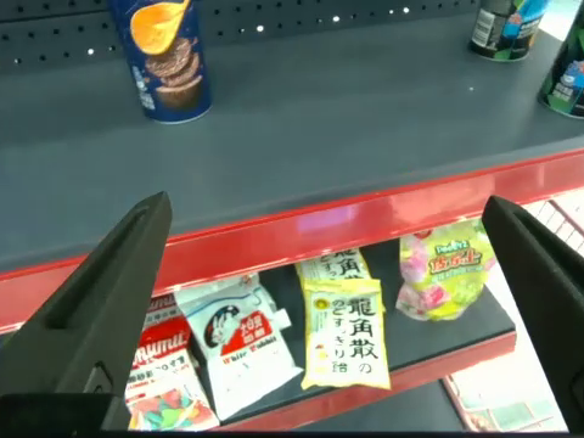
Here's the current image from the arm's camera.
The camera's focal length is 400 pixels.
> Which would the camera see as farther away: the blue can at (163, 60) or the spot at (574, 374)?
The blue can at (163, 60)
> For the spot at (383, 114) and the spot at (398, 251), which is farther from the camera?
The spot at (398, 251)
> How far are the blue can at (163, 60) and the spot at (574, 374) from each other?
13.4 inches
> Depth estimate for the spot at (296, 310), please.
26.9 inches
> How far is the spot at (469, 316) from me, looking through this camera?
26.8 inches
